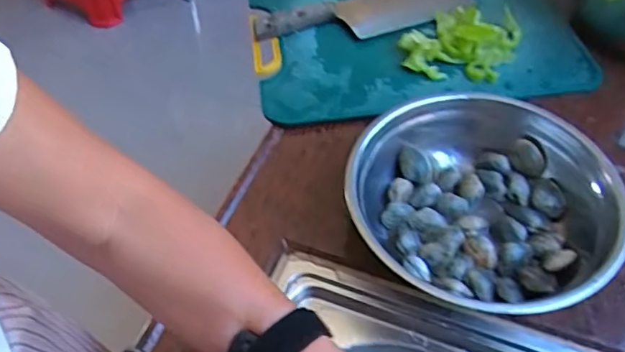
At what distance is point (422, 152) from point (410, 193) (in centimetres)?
4.5

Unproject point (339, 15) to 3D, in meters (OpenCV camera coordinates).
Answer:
(0.035, -0.209, 0.684)

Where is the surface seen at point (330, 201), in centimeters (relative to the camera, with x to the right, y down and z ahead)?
(1.7, 2.5, 51.3)

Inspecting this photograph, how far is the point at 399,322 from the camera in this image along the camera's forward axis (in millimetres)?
463

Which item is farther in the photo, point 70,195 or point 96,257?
point 96,257

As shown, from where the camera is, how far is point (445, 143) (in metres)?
0.531

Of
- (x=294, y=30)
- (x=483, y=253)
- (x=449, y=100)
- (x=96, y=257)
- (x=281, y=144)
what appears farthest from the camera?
(x=294, y=30)

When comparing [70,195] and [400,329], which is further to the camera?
[400,329]

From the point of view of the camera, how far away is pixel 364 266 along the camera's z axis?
480mm

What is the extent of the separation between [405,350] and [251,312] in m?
0.225

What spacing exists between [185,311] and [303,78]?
385mm

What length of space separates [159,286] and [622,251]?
33.2cm

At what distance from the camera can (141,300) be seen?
1.009 feet

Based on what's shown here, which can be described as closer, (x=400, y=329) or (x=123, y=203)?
(x=123, y=203)

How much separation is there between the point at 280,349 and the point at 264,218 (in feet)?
0.836

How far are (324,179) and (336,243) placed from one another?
71 millimetres

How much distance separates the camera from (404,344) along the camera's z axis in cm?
46.2

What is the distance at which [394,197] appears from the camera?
1.650 feet

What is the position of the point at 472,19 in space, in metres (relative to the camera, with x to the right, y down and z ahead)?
(0.194, -0.190, 0.639)

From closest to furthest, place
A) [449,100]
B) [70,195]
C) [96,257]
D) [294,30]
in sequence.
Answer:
[70,195] < [96,257] < [449,100] < [294,30]

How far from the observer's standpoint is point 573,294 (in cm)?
38.5

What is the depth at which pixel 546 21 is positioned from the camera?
0.675 metres

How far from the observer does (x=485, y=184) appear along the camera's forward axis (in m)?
0.507
